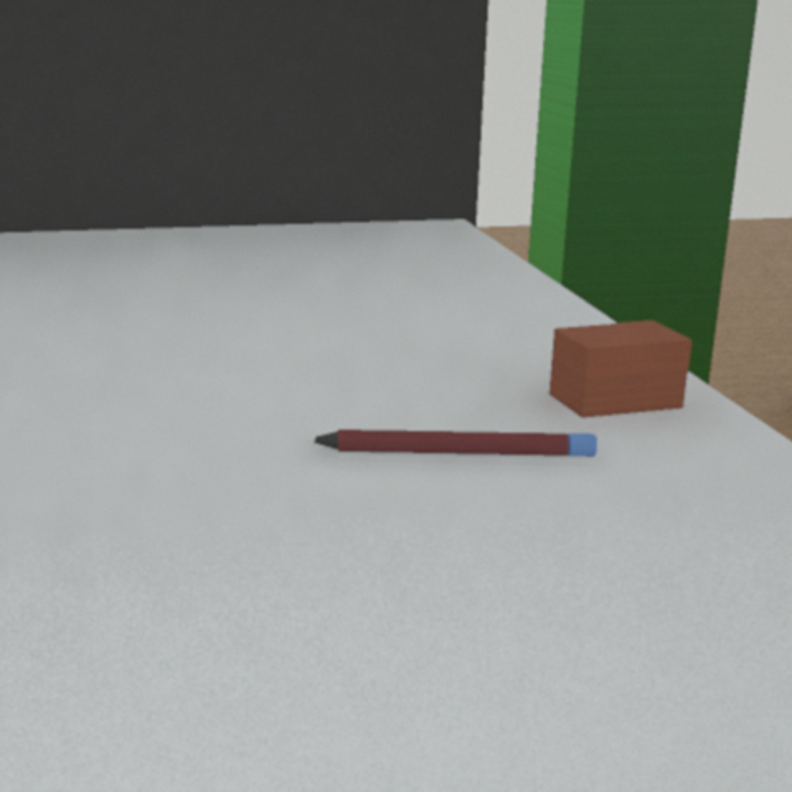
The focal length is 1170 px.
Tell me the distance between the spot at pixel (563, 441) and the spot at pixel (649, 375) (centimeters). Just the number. 8.2
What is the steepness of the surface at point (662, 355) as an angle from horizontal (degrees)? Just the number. 90
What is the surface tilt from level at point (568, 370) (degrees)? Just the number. 90
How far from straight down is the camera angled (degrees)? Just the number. 70
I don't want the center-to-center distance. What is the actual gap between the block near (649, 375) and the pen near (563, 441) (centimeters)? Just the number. 4.4
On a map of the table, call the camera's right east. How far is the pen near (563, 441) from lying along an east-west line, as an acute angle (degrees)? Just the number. 2
